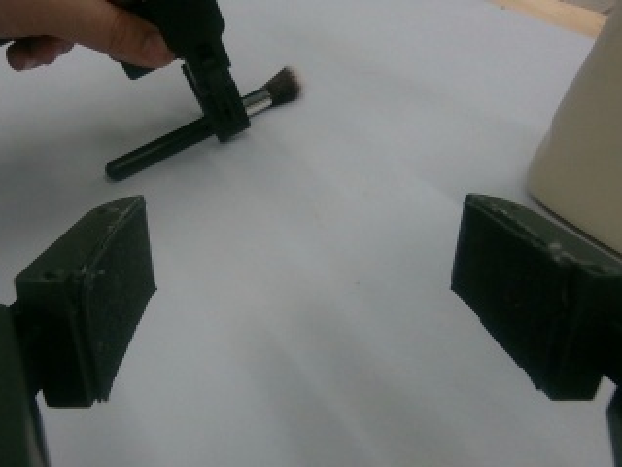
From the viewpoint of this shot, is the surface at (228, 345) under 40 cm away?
Yes.
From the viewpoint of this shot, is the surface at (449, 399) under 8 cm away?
No.
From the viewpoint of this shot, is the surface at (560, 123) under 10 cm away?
No.
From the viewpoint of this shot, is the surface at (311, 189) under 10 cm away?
No.
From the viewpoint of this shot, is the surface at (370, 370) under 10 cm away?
No.
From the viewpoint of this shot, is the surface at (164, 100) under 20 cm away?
No.
